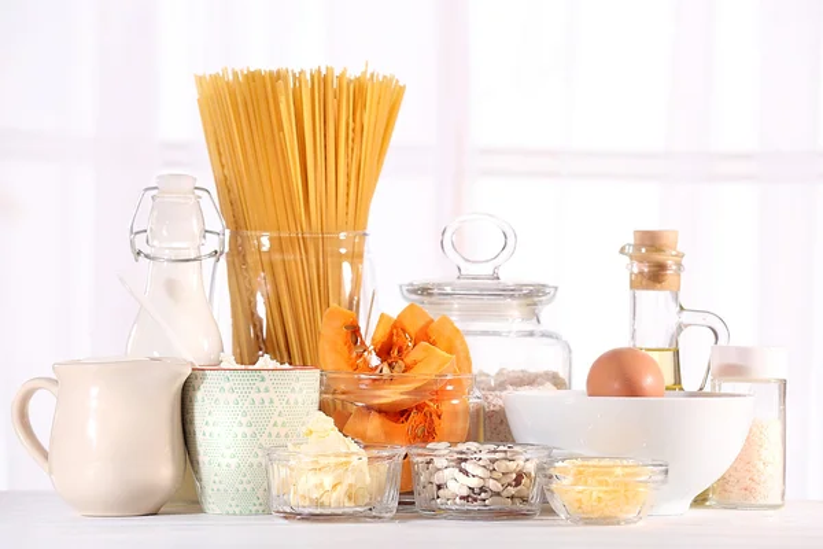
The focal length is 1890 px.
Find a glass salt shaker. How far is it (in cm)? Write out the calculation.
Pixel: (764, 428)
Endpoints: (753, 347), (755, 508)
Span in the image = sqrt((755 - 753)**2 + (508 - 347)**2) = 161 px
Real span ~ 10.0 cm
Depth = focal length * real span / span in the image = 1890 * 10.0 / 161 = 117.4 cm
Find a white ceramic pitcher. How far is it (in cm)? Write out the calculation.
Pixel: (110, 433)
Endpoints: (55, 364), (168, 500)
Span in the image = sqrt((168 - 55)**2 + (500 - 364)**2) = 177 px
Real span ~ 10.2 cm
Depth = focal length * real span / span in the image = 1890 * 10.2 / 177 = 108.9 cm
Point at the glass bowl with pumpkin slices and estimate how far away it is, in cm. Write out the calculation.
Pixel: (398, 380)
Endpoints: (320, 342), (482, 422)
Span in the image = sqrt((482 - 320)**2 + (422 - 342)**2) = 181 px
Real span ~ 10.9 cm
Depth = focal length * real span / span in the image = 1890 * 10.9 / 181 = 113.8 cm
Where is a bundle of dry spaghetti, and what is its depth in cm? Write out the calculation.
Pixel: (294, 195)
Endpoints: (280, 360), (305, 72)
Span in the image = sqrt((305 - 280)**2 + (360 - 72)**2) = 289 px
Real span ~ 18.8 cm
Depth = focal length * real span / span in the image = 1890 * 18.8 / 289 = 122.9 cm
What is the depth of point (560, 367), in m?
1.229
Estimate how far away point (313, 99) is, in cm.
122.8
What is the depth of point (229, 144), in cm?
123.6
